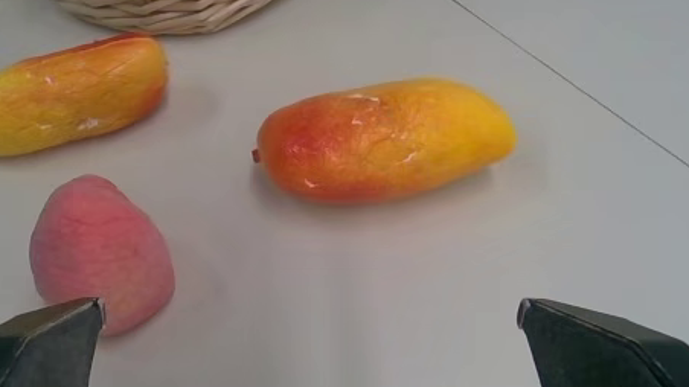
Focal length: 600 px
Q: If this photo were flipped upside down, would the long yellow-red mango located at (67, 96) appear above the pink-red peach?
A: no
Q: If a reach ended at the long yellow-red mango located at (67, 96) instead of the plumper orange-yellow mango located at (384, 137), which way must the arm go to fix it, right or left?
A: right
Q: Which appears later when sweeping across the photo from left to right, the pink-red peach or the plumper orange-yellow mango located at (384, 137)?
A: the plumper orange-yellow mango
